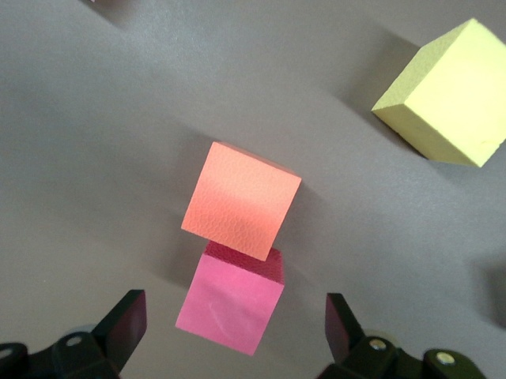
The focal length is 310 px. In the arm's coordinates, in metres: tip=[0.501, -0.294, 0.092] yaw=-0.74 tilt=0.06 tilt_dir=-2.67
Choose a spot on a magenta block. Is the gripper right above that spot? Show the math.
Magenta block: at (236, 288)
Where the gripper would land: (241, 276)
Offset right in the image ≈ -0.004 m
Offset up in the image ≈ -0.009 m
Image right, in the arm's axes = (cos(yaw), sin(yaw)) = (cos(-0.74), sin(-0.74)) = (0.738, -0.674)
Image up, in the arm's axes = (-sin(yaw), cos(yaw)) = (0.674, 0.738)
Move = offset right × image right + offset up × image up = -0.004 × (0.738, -0.674) + (-0.009) × (0.674, 0.738) = (-0.009, -0.004) m
Goal = tip + move = (0.501, -0.294) + (-0.009, -0.004) = (0.492, -0.298) m
Distance to move = √((-0.009)² + (-0.004)²) = 0.010 m
Lined up (within 0.02 m)? 0.010 < 0.02, so yes
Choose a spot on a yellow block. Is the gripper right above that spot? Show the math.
Yellow block: at (445, 103)
Where the gripper would land: (241, 276)
Offset right in the image ≈ 0.125 m
Offset up in the image ≈ 0.110 m
Image right, in the arm's axes = (cos(yaw), sin(yaw)) = (cos(-0.74), sin(-0.74)) = (0.738, -0.674)
Image up, in the arm's axes = (-sin(yaw), cos(yaw)) = (0.674, 0.738)
Move = offset right × image right + offset up × image up = 0.125 × (0.738, -0.674) + 0.110 × (0.674, 0.738) = (0.166, -0.003) m
Goal = tip + move = (0.501, -0.294) + (0.166, -0.003) = (0.667, -0.297) m
Distance to move = √(0.166² + (-0.003)²) = 0.166 m
Lined up (within 0.02 m)? 0.166 ≥ 0.02, so no
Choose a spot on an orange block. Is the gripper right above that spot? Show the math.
Orange block: at (245, 193)
Where the gripper would land: (241, 276)
Offset right in the image ≈ 0.005 m
Offset up in the image ≈ 0.057 m
Image right, in the arm's axes = (cos(yaw), sin(yaw)) = (cos(-0.74), sin(-0.74)) = (0.738, -0.674)
Image up, in the arm's axes = (-sin(yaw), cos(yaw)) = (0.674, 0.738)
Move = offset right × image right + offset up × image up = 0.005 × (0.738, -0.674) + 0.057 × (0.674, 0.738) = (0.042, 0.039) m
Goal = tip + move = (0.501, -0.294) + (0.042, 0.039) = (0.543, -0.255) m
Distance to move = √(0.042² + 0.039²) = 0.057 m
Lined up (within 0.02 m)? 0.057 ≥ 0.02, so no
